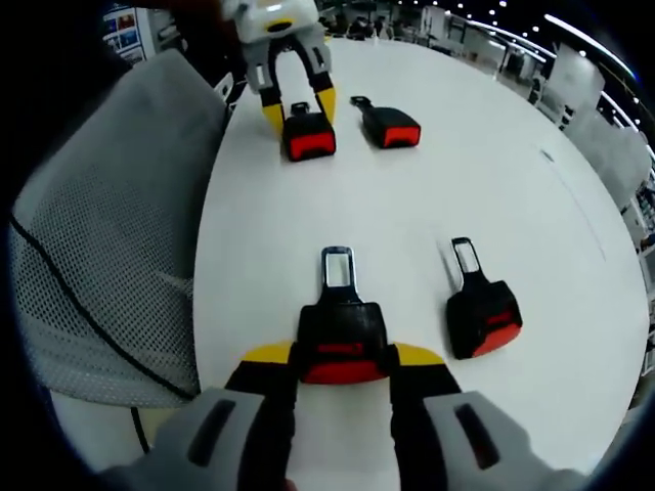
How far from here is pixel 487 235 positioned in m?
0.166

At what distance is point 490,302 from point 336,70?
0.561 m

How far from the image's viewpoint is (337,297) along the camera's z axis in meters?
0.137

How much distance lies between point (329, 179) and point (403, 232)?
0.085m

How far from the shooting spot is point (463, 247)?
0.161 m

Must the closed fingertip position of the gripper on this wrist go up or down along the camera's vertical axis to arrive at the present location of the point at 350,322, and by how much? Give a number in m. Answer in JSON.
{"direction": "up", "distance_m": 0.022}

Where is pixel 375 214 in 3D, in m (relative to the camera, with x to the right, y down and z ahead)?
(0.034, -0.032, 0.177)

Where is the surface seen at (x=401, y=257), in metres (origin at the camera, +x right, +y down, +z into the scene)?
(0.051, 0.004, 0.158)

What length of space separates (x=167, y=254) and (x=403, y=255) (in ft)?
0.675

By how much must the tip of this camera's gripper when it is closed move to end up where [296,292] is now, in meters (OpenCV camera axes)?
(-0.030, -0.034, 0.022)

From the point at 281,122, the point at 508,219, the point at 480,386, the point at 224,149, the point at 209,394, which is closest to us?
the point at 209,394

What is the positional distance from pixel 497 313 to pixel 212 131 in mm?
403

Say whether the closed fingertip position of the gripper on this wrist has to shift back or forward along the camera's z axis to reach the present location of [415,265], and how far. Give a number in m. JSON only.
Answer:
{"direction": "forward", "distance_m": 0.029}

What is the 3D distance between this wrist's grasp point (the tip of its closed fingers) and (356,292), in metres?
0.040

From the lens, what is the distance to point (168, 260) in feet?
0.513

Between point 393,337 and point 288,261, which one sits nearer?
point 393,337

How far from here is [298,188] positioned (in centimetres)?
19.2

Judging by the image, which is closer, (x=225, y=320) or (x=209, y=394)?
(x=209, y=394)

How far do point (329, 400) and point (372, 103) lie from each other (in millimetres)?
372

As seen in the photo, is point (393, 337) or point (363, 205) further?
point (363, 205)

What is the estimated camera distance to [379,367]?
0.337 feet

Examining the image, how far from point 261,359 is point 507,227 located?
0.240 m

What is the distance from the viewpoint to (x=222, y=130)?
0.933ft

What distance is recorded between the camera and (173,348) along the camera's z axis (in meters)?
0.119

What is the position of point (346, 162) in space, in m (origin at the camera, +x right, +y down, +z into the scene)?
(0.013, -0.092, 0.208)

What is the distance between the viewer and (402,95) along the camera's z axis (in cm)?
30.7

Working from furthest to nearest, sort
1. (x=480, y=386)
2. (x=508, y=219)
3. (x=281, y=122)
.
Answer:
(x=281, y=122)
(x=508, y=219)
(x=480, y=386)
